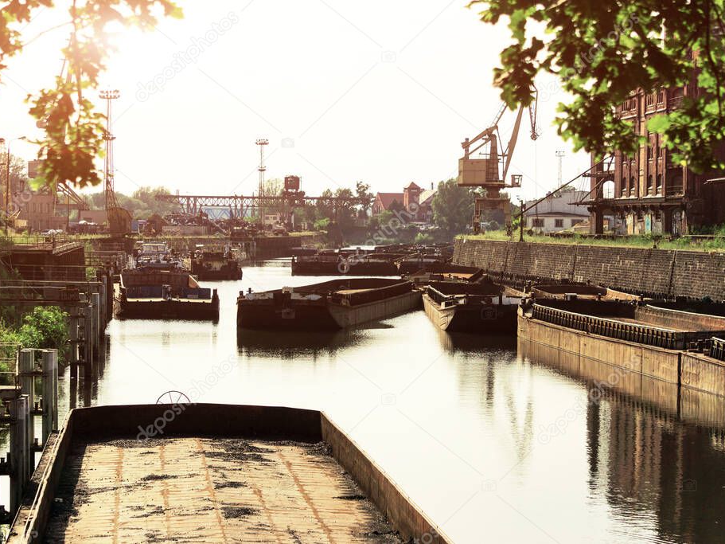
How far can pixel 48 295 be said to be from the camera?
4977 cm

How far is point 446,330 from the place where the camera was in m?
67.1

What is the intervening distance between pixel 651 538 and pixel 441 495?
6092mm

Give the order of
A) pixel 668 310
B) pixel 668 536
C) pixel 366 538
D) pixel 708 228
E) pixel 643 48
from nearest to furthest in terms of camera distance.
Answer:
pixel 643 48
pixel 366 538
pixel 668 536
pixel 668 310
pixel 708 228

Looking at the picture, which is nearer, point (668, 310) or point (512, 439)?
point (512, 439)

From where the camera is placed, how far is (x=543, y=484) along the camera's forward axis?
30493 millimetres

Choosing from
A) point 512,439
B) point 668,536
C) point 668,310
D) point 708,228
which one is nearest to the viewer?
point 668,536

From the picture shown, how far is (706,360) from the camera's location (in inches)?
1579

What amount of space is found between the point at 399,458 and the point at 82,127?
2443 centimetres

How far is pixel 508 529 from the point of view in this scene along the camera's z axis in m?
26.3

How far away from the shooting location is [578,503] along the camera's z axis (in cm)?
2833

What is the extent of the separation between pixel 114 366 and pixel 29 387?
80.9 feet

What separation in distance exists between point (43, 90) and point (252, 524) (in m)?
10.1

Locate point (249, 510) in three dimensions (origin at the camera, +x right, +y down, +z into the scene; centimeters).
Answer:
(-203, 428, 1914)

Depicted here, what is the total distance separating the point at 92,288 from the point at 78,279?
1673 cm

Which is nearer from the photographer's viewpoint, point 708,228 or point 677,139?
point 677,139

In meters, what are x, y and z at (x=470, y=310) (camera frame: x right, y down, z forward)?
(6.64, 2.35, 65.55)

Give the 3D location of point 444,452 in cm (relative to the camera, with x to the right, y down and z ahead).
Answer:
(261, 575, 3398)

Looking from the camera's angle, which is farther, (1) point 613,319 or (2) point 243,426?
(1) point 613,319

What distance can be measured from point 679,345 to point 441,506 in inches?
751

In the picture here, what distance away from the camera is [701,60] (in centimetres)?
1047

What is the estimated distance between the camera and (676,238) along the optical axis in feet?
248

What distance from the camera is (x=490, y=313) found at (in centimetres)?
6551
